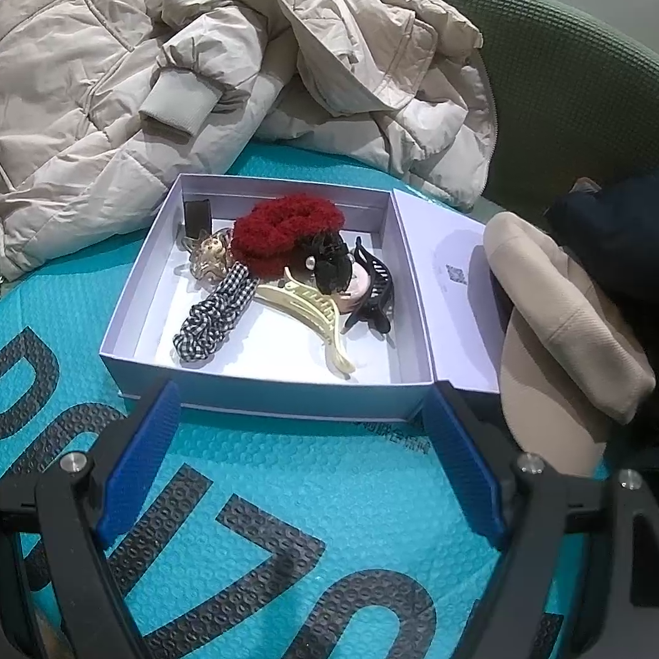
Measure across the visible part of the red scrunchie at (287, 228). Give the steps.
Physical size ≈ 11.1 cm
Edges: (231, 241), (343, 213)
Apparent size = √((343 - 231)² + (241 - 213)²) = 115 px
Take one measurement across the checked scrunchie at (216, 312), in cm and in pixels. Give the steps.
Physical size ≈ 3.5 cm
Edges: (197, 302), (234, 328)
Apparent size = √((234 - 197)² + (328 - 302)²) = 45 px
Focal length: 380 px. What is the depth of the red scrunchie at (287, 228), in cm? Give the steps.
Distance from the camera = focal length × physical size / apparent size = 380 × 11.1 / 115 = 36.7 cm
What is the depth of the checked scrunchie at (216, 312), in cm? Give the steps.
Distance from the camera = focal length × physical size / apparent size = 380 × 3.5 / 45 = 29.6 cm
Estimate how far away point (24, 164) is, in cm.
33.9
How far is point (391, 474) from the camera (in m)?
0.244
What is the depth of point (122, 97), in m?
0.360
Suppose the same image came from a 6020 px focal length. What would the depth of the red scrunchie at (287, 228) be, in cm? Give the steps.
Distance from the camera = focal length × physical size / apparent size = 6020 × 11.1 / 115 = 581.1 cm
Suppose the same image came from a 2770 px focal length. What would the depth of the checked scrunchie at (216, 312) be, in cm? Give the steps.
Distance from the camera = focal length × physical size / apparent size = 2770 × 3.5 / 45 = 215.4 cm
